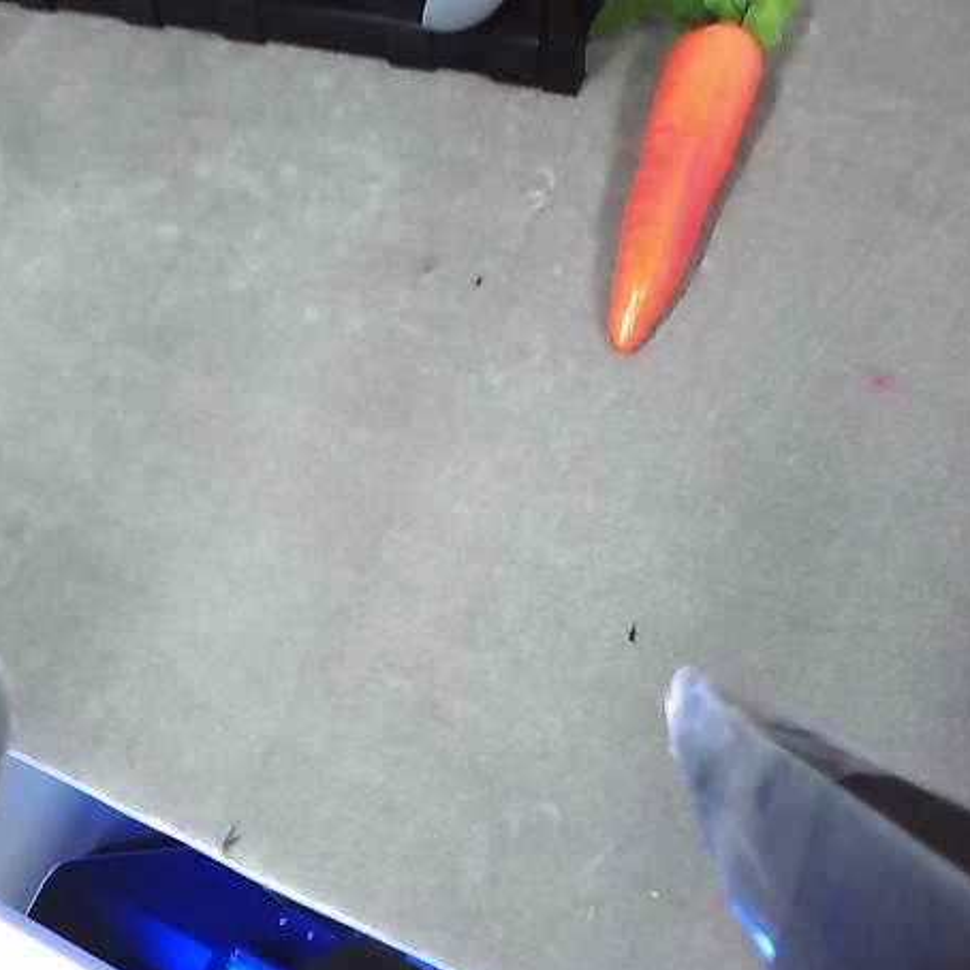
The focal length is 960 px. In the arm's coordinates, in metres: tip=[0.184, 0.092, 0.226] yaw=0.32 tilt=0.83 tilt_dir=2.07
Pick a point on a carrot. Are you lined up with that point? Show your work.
Carrot: at (712, 69)
Where the gripper would land, going straight down: (462, 855)
Offset right in the image ~ 0.115 m
Offset up in the image ~ 0.286 m
Image right, in the arm's axes = (cos(yaw), sin(yaw)) = (cos(0.32), sin(0.32)) = (0.949, 0.315)
Image up, in the arm's axes = (-sin(yaw), cos(yaw)) = (-0.315, 0.949)
Move = offset right * image right + offset up * image up = 0.115 * (0.949, 0.315) + 0.286 * (-0.315, 0.949) = (0.019, 0.308) m
New position = tip + move = (0.184, 0.092) + (0.019, 0.308) = (0.203, 0.400) m
Length of the move = sqrt(0.019**2 + 0.308**2) = 0.309 m
Lined up (within 0.02 m)? 0.309 >= 0.02, so no
